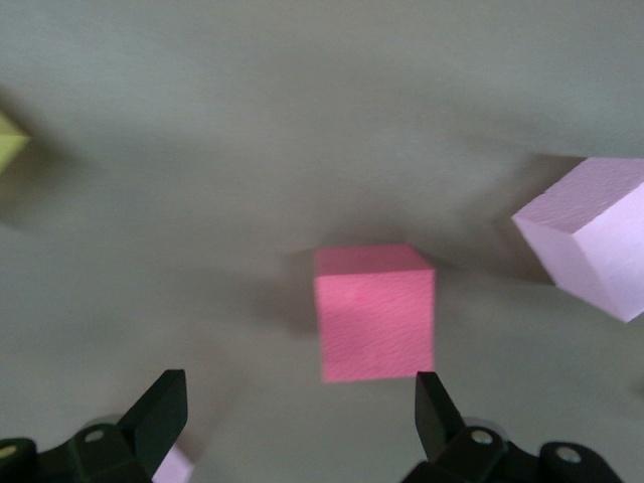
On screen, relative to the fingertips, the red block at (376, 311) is higher.
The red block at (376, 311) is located 2in from the end effector's fingertips.
